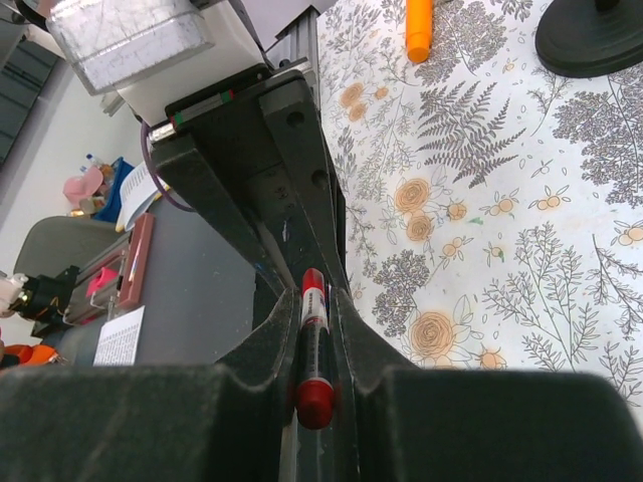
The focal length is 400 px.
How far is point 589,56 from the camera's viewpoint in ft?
1.072

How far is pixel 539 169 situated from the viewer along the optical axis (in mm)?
332

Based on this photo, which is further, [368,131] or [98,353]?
[98,353]

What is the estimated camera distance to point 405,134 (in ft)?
1.483

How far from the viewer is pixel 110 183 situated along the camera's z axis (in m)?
2.233

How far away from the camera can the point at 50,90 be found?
232.3cm

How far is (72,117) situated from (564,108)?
2733mm

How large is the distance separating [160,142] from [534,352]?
0.278 m

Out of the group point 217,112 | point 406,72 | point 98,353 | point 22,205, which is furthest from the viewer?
point 22,205

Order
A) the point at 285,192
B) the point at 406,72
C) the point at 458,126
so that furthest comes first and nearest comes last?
1. the point at 406,72
2. the point at 458,126
3. the point at 285,192

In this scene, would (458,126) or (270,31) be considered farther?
(270,31)

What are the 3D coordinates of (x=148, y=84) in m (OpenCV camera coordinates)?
(-0.070, -0.065, 0.158)

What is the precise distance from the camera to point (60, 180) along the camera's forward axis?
88.59 inches

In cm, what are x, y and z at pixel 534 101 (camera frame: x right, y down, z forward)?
(19.5, -13.2, 35.9)

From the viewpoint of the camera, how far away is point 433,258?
1.197 ft

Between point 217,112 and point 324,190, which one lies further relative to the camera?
point 324,190

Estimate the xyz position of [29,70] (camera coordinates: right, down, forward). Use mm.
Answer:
(-1713, -1024, 2287)

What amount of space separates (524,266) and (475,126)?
15.9 centimetres

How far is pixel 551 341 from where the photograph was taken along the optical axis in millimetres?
277

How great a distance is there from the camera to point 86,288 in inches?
36.05

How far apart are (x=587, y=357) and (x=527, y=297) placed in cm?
5.6

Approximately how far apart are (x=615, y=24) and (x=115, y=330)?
0.842 m

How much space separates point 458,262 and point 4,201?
251.9 cm
